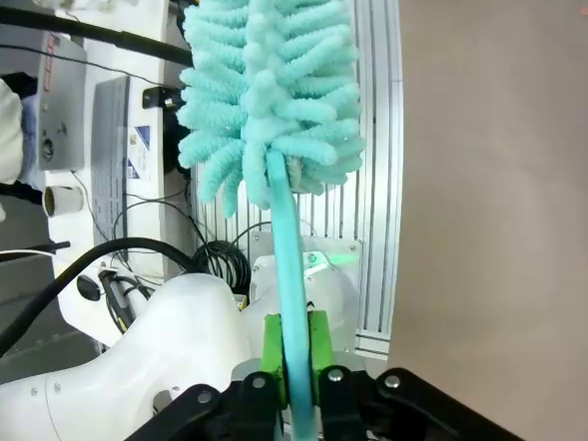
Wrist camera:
Question: Under 130 centimetres from the camera, the surface at 318,231?
Answer: yep

Question: What's the distance to the surface at 53,336 from the camera position? Measure in cm. Just the number.
Answer: 199.4

Question: Distance of the surface at 157,147 from the lens? Measure in cm. Just the number.
Answer: 72.8

Question: Find the distance between the surface at 519,152 and the camera. Measure in cm. Just the number.
Answer: 40.1

